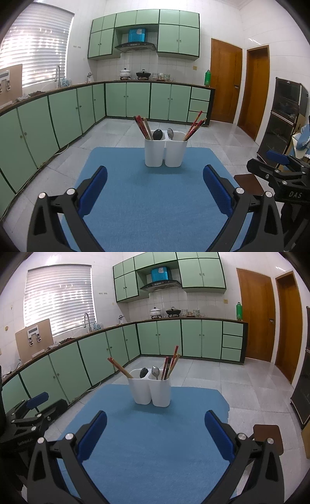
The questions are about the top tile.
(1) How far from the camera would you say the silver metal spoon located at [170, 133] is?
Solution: The silver metal spoon located at [170, 133] has a depth from the camera of 0.44 meters.
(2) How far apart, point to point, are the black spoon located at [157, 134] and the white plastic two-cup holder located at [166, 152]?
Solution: In the real scene, the black spoon located at [157, 134] and the white plastic two-cup holder located at [166, 152] are separated by 0.07 meters, point to point.
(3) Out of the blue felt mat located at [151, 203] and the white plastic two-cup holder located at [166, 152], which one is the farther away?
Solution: Between the blue felt mat located at [151, 203] and the white plastic two-cup holder located at [166, 152], the one lying at greater depth is the white plastic two-cup holder.
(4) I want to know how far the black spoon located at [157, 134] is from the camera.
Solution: The depth at the black spoon located at [157, 134] is 0.43 meters.
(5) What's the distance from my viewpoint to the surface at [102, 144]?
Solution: The range from the camera to the surface at [102, 144] is 1.50 meters.
